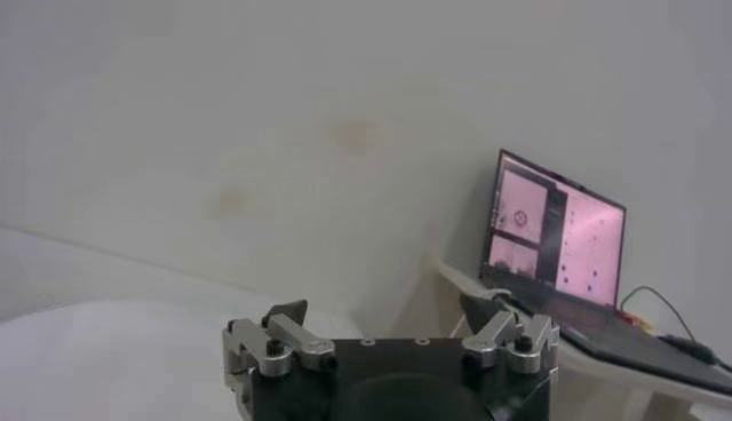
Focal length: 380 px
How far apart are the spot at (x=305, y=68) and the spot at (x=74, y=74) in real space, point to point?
35.1 cm

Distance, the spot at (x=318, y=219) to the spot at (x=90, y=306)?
36.9 cm

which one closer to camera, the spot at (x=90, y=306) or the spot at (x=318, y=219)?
The spot at (x=90, y=306)

